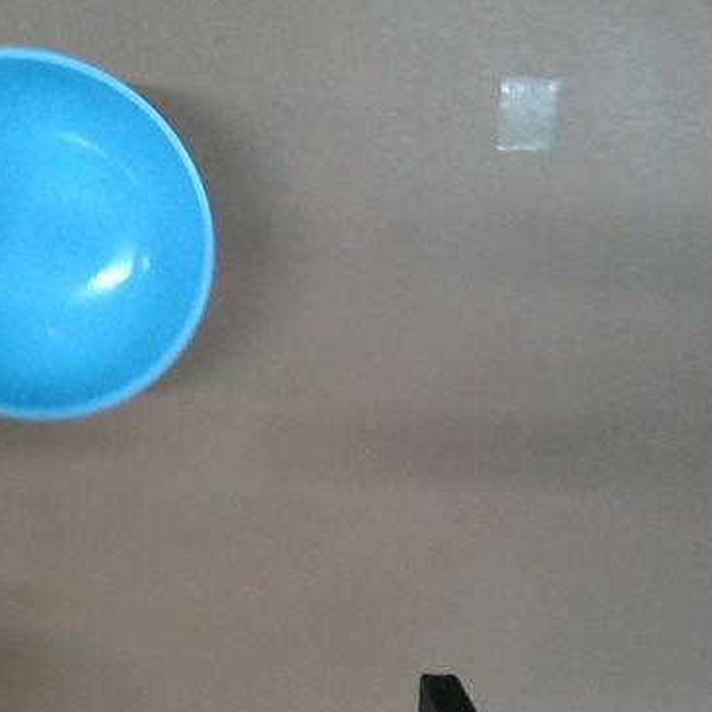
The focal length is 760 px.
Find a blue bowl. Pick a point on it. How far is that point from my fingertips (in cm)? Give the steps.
Where the fingertips would meet: at (200, 692), depth: about 16.4 cm
Blue bowl: at (28, 234), depth: about 32.0 cm
Forward = object depth - fingertip depth = 32.0 - 16.4 = 15.6 cm
Right of the fingertips: about -8.3 cm
Down from the fingertips: about -13.6 cm
Straight-line distance = sqrt(forward^2 + right^2 + down^2) = sqrt(15.6^2 + (-8.3)^2 + (-13.6)^2) = 22.3 cm
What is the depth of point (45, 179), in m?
0.312
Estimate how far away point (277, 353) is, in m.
0.357
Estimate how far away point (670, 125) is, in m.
0.334
